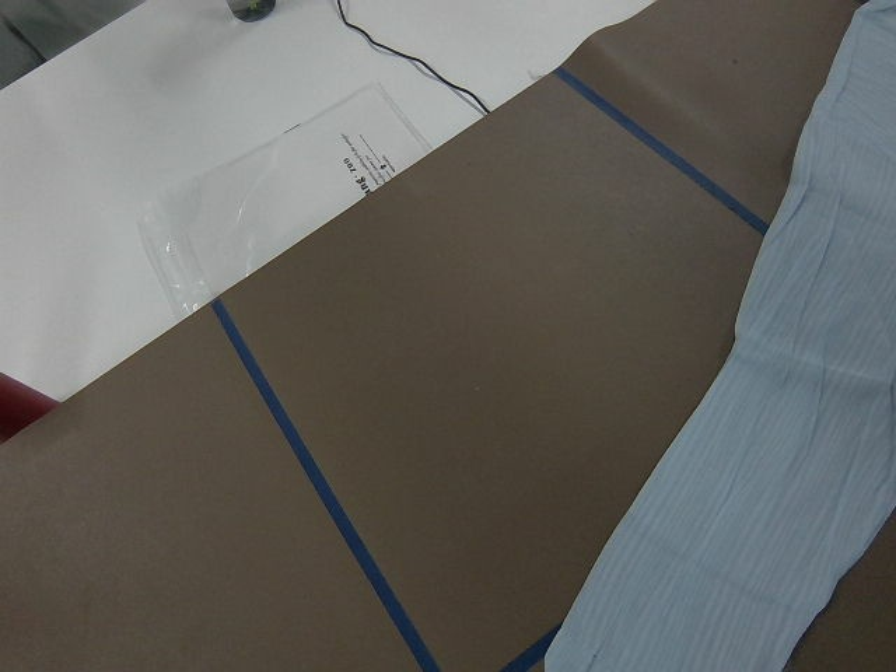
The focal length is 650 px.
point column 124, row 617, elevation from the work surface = 0.0 centimetres.
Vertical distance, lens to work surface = 46.8 centimetres.
